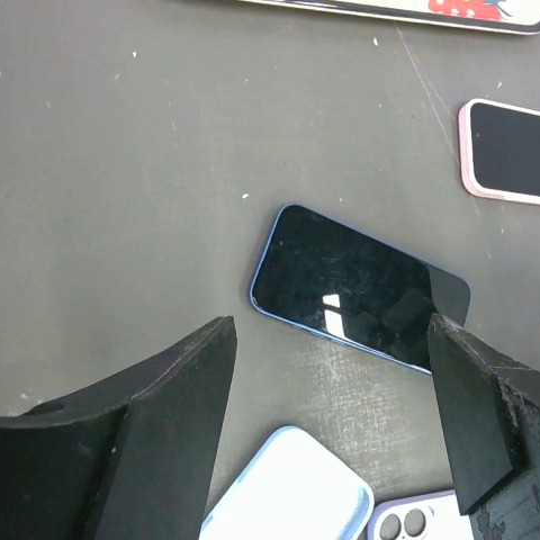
* **gripper tip distance to the pink-cased phone located at (539, 154):** 28.1 centimetres.
